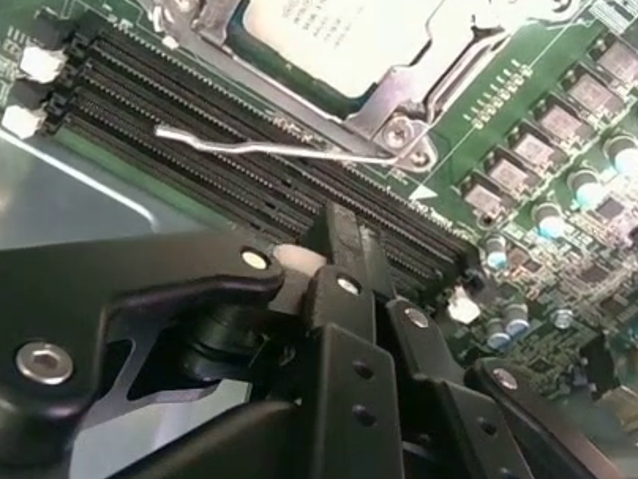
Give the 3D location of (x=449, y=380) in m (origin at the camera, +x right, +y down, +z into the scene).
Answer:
(0.023, 0.025, 0.108)

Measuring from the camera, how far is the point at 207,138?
196 mm

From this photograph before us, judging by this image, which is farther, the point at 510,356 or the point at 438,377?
the point at 510,356

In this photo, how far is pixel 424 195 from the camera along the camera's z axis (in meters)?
0.20

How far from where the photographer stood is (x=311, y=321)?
0.339 ft

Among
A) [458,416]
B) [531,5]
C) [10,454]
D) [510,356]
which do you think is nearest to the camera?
[10,454]

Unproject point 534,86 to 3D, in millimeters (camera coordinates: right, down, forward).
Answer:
(60, -43, 179)

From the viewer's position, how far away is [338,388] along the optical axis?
0.275 feet

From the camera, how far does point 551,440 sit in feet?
0.34

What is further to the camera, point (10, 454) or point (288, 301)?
point (288, 301)

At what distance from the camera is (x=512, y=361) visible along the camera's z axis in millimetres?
248

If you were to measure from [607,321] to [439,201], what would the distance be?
0.08m

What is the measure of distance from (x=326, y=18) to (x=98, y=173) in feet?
0.30

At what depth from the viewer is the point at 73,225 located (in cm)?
19.4

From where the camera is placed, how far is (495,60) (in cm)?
17.6

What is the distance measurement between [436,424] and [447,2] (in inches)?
4.39

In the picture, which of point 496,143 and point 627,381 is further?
point 627,381

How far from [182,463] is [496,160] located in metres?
0.14

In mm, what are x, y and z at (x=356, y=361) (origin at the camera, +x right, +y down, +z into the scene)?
(5, 18, 92)

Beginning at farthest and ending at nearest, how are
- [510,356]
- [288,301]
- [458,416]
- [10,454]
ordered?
[510,356] > [288,301] > [458,416] > [10,454]

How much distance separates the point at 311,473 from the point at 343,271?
2.34 inches

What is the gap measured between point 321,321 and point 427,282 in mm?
124

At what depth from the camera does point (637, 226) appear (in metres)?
0.20
